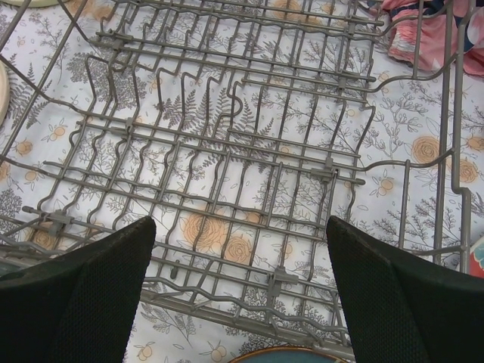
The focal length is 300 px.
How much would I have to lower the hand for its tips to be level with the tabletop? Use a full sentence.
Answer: The tool tip's height over the tabletop is 16.1 cm.
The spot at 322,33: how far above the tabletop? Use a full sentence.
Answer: The spot at 322,33 is 0.0 cm above the tabletop.
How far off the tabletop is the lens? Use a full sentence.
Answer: The lens's height over the tabletop is 30.9 cm.
